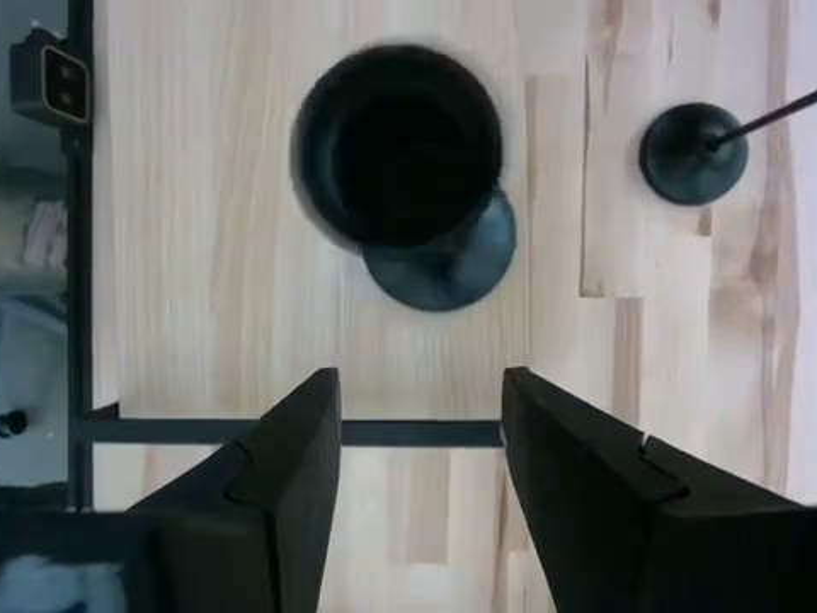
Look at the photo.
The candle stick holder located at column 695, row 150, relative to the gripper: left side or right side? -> right
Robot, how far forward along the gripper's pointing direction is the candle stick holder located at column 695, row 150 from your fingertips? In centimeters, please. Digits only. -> 28.0
